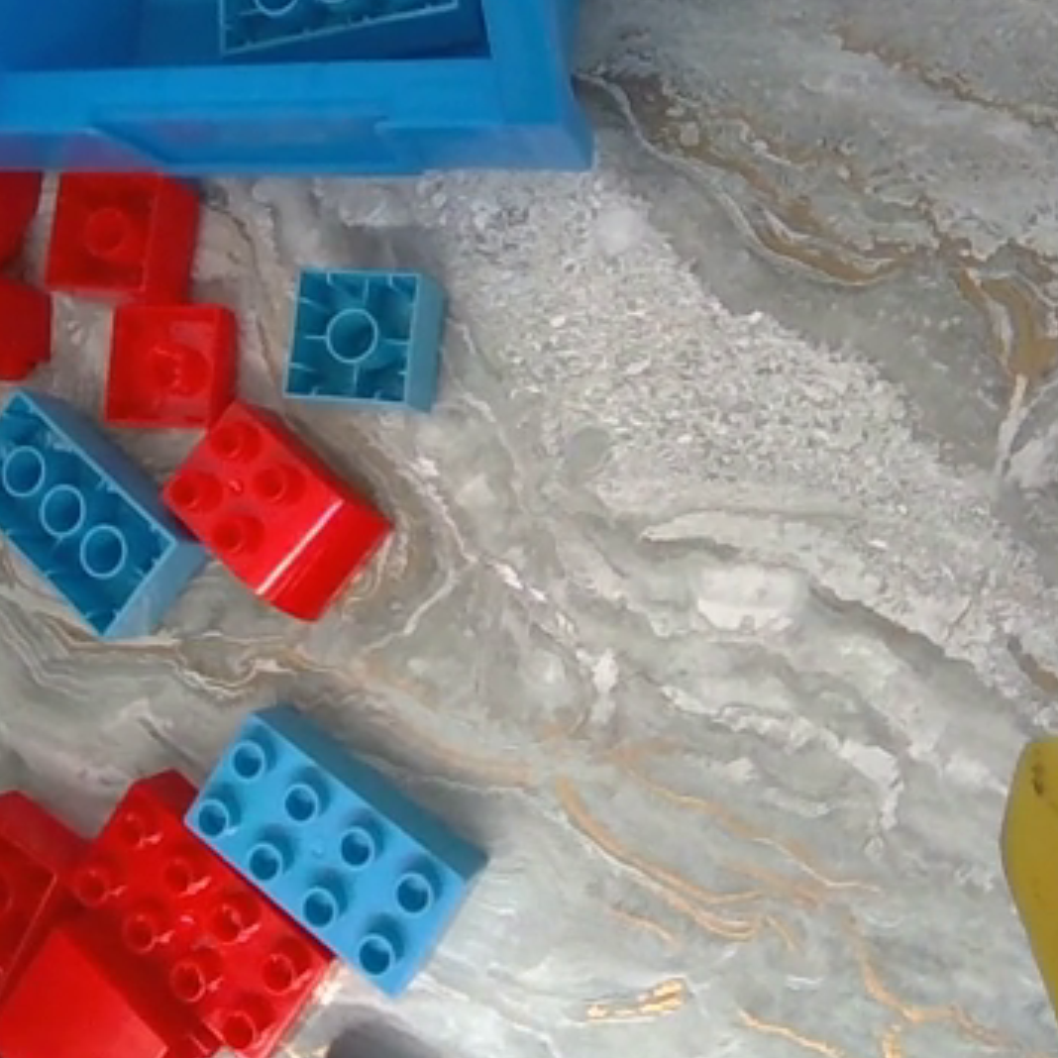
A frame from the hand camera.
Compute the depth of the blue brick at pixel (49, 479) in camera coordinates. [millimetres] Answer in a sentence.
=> The camera sees the blue brick at pixel (49, 479) at a depth of 295 millimetres.
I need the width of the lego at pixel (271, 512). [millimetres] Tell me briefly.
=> The lego at pixel (271, 512) has a width of 33 millimetres.
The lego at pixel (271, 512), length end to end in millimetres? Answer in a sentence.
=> Along its longest axis, the lego at pixel (271, 512) measures 50 millimetres.
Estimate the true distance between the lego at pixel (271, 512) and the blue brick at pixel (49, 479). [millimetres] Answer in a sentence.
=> Between the lego at pixel (271, 512) and the blue brick at pixel (49, 479), the distance is 62 millimetres.
